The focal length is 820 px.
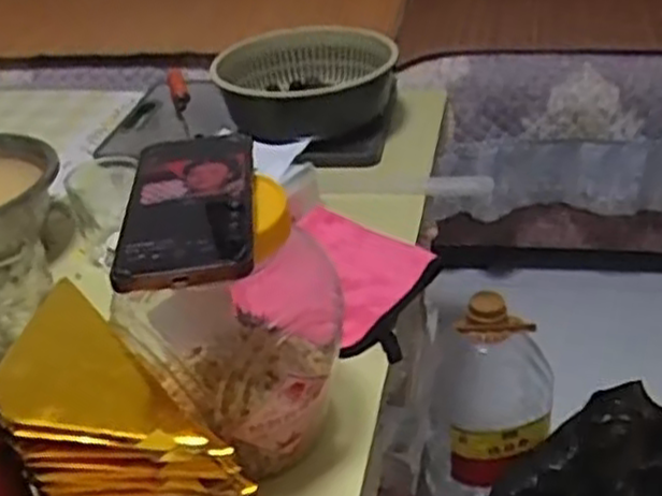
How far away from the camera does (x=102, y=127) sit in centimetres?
106.2

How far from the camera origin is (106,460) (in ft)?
1.448

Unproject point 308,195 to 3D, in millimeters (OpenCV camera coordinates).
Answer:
(-22, -52, 816)

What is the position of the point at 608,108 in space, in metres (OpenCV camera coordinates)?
(0.453, -0.227, 1.331)

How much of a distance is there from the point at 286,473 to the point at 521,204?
3.269 feet

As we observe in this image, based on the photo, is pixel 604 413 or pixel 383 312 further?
pixel 604 413

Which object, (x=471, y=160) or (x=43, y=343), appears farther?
(x=471, y=160)

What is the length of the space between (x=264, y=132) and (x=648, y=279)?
2.943 feet

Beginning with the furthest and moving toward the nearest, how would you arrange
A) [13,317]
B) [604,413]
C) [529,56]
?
[529,56] > [604,413] > [13,317]

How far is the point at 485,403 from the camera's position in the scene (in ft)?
3.326

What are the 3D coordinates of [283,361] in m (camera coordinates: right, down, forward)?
(-0.034, 0.081, 0.587)

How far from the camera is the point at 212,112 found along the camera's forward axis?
1.069m

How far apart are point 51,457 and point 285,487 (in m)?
0.162

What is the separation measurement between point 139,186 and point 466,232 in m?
1.033

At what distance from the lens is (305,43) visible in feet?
3.611

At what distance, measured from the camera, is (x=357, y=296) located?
2.246 ft

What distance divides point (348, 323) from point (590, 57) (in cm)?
84.2

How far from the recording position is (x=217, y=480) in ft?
1.483

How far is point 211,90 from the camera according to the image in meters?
1.088

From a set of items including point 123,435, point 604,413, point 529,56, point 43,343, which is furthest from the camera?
point 529,56

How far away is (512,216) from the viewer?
4.731 ft

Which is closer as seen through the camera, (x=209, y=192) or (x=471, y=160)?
(x=209, y=192)

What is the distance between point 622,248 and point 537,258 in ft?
0.497
